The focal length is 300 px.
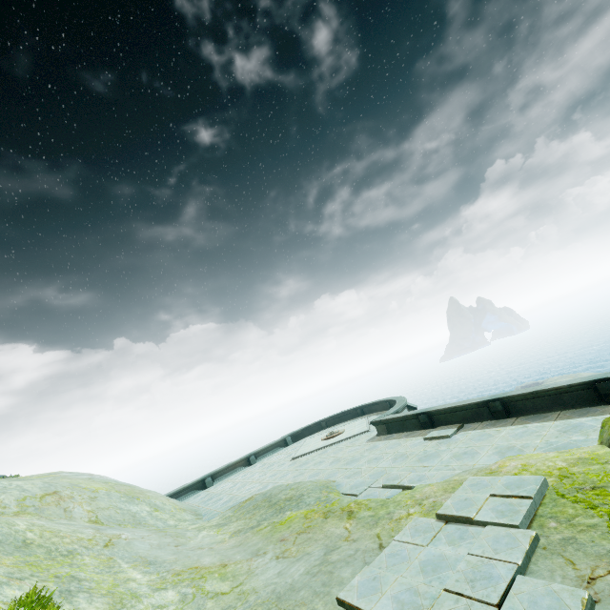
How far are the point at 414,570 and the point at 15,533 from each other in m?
9.21

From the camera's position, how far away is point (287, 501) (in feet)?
36.4

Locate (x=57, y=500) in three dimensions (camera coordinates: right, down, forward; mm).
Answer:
(-10029, 7942, 12367)

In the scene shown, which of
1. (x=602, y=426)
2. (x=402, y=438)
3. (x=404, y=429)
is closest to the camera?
(x=602, y=426)

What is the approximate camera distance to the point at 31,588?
18.4 ft

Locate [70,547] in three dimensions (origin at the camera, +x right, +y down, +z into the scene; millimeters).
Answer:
(-5940, 6133, 7711)

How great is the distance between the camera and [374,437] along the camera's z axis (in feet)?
58.9

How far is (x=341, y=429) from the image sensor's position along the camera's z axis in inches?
929

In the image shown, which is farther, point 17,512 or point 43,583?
point 17,512

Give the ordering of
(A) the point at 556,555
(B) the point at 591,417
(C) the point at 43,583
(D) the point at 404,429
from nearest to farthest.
(A) the point at 556,555 < (C) the point at 43,583 < (B) the point at 591,417 < (D) the point at 404,429

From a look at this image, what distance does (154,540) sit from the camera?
368 inches

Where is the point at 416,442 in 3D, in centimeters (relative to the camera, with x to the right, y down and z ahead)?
(511, 633, 1402)

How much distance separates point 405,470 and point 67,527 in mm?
10791

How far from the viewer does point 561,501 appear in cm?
541

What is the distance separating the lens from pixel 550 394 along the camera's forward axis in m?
11.3

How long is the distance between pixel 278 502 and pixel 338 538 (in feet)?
16.1

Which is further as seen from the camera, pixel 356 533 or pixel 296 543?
pixel 296 543

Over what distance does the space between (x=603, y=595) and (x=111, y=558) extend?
10.0m

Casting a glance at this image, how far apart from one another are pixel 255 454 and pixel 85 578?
64.8 ft

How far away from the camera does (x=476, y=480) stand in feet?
22.5

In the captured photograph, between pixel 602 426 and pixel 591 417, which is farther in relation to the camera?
pixel 591 417

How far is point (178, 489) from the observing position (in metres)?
21.4

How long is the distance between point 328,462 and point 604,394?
12.1 m
